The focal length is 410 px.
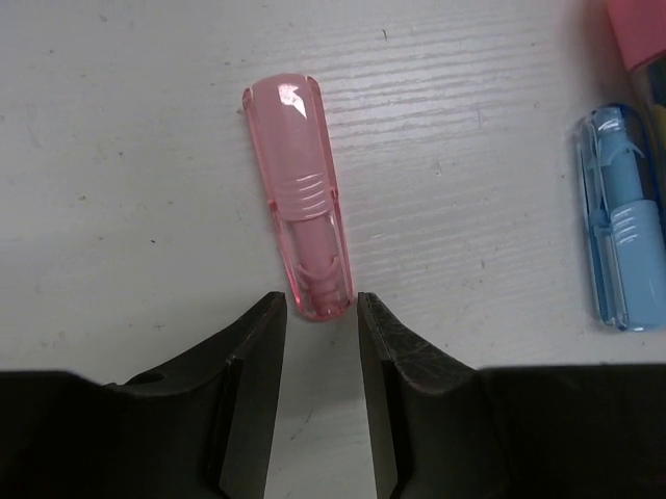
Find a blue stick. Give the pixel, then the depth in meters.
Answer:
(621, 224), 0.145 meters

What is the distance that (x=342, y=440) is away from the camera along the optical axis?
0.155 m

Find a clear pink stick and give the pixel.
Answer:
(300, 224)

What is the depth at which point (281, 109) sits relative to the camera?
0.135m

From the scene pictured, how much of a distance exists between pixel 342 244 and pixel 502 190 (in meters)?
0.064

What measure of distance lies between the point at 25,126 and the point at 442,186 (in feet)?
0.489

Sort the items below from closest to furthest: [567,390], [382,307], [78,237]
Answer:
[567,390]
[382,307]
[78,237]

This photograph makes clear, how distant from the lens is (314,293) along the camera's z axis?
0.477ft

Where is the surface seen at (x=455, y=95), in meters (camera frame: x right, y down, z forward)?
(0.044, -0.059, 0.149)

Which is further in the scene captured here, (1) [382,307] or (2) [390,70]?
(2) [390,70]

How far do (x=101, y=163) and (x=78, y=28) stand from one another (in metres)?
0.046

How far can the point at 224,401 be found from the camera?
0.072m

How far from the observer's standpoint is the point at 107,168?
143mm

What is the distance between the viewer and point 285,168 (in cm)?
13.8

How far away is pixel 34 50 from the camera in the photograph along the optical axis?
13.8cm

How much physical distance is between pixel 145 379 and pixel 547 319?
0.145 metres

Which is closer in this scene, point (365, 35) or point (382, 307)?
point (382, 307)

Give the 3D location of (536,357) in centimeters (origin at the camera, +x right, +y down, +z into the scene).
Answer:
(7.8, 4.0, 15.8)

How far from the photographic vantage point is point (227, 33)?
142mm
